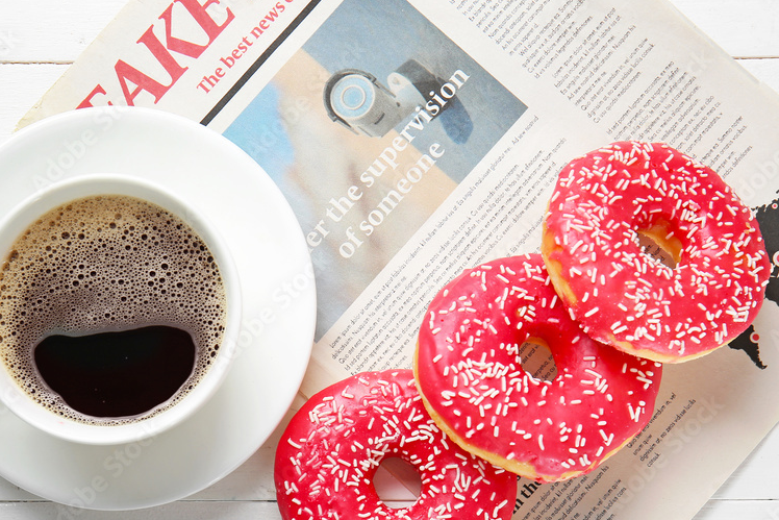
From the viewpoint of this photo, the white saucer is 35.3 centimeters away.
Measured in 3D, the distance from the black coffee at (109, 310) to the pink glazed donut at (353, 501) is 12.1 centimeters.
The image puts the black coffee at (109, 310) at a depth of 33.3 centimeters.
